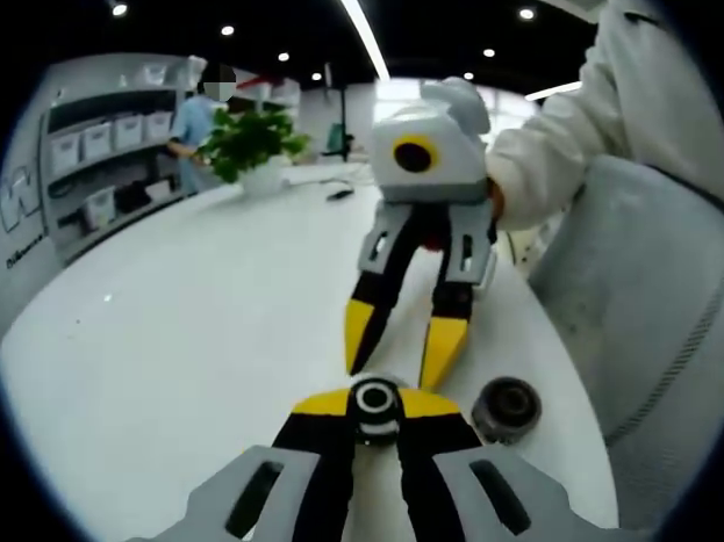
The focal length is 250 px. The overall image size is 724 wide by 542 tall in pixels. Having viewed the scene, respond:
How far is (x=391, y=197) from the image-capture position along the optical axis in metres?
0.176

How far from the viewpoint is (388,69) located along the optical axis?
12.217ft

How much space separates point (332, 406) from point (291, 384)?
0.068 meters

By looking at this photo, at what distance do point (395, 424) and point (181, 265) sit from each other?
36.8 cm

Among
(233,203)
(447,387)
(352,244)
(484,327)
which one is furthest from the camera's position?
(233,203)

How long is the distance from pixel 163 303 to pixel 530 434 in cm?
36.0

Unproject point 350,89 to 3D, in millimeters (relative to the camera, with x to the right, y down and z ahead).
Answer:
(-276, -3737, 4097)

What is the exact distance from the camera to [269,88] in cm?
271.5

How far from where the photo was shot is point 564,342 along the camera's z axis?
0.579 ft

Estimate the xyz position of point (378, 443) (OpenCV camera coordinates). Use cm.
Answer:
(0.8, 9.2, 10.8)

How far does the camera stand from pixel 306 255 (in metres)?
0.315

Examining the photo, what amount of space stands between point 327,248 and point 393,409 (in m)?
0.251

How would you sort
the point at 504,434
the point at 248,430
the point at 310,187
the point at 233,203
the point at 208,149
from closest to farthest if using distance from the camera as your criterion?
1. the point at 504,434
2. the point at 248,430
3. the point at 208,149
4. the point at 233,203
5. the point at 310,187

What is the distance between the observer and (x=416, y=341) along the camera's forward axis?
0.178 meters

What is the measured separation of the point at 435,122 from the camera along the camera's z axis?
11.5 centimetres

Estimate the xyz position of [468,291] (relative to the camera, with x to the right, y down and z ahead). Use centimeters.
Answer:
(6.0, 1.2, 13.0)

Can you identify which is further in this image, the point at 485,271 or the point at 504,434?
the point at 485,271

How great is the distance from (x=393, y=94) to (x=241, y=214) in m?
4.915

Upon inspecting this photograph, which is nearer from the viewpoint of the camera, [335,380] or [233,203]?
[335,380]

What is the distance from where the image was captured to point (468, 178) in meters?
0.133

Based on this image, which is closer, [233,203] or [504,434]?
[504,434]

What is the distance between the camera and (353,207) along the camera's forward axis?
525 millimetres
